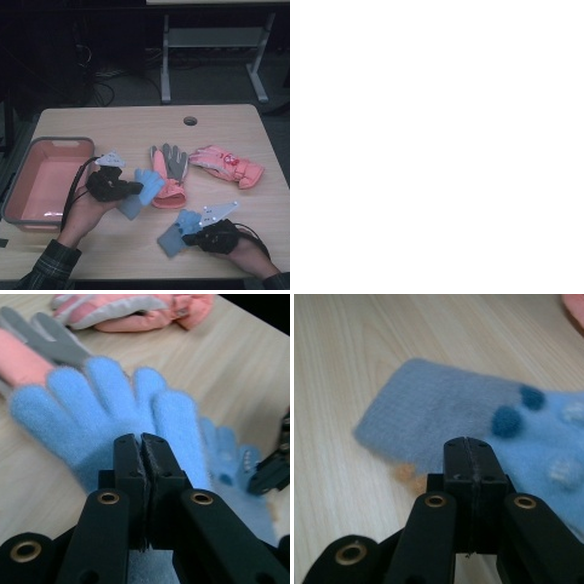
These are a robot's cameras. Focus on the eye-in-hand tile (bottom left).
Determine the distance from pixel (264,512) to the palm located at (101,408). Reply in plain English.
It's about 7.5 in.
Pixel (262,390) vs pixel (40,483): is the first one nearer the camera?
no
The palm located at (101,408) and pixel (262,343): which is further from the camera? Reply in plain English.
Pixel (262,343) lies farther out.
